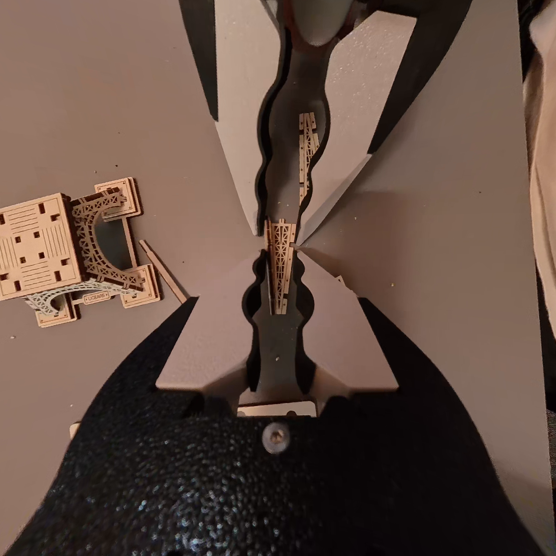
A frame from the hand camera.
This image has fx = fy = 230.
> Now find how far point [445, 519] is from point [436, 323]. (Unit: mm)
My estimate is 134 mm.
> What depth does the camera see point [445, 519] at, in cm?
Its depth is about 4.0 cm.
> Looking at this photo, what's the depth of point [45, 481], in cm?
That's 16.0 cm.
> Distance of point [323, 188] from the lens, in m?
Looks like 0.115 m.
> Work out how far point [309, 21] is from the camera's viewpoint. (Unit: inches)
Approximately 4.4 in.
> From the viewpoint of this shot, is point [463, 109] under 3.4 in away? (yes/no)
No
